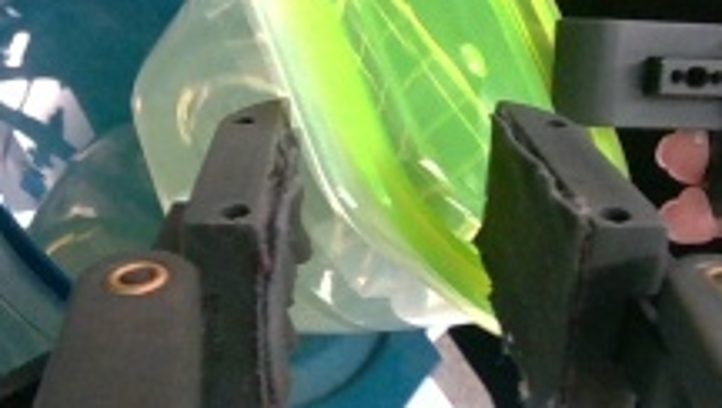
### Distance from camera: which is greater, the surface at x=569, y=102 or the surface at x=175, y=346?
surface at x=569, y=102

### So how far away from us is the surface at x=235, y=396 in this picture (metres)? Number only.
0.085

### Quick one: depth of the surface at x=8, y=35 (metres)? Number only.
0.154

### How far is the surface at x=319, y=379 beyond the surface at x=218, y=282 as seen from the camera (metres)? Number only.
0.085

